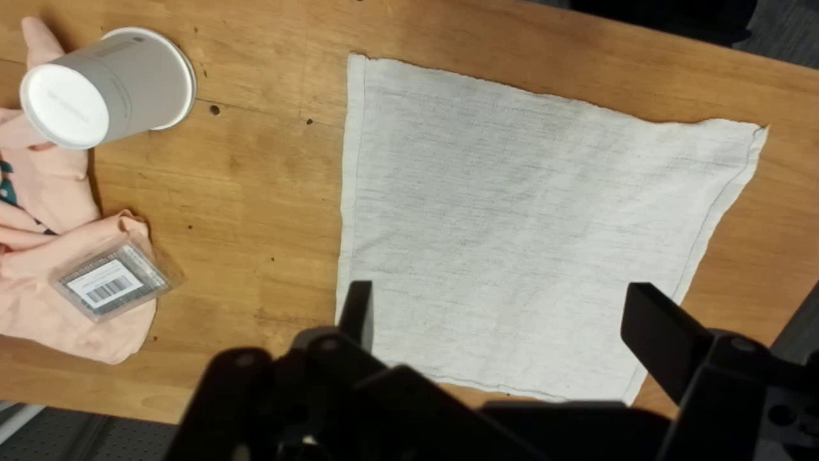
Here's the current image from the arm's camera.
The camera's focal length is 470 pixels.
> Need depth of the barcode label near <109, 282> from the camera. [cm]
53.4 cm or so.
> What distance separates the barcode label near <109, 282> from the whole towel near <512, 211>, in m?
Approximately 0.459 m.
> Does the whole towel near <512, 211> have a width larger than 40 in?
no
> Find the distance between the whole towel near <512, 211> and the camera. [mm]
The camera is 504 mm from the whole towel near <512, 211>.
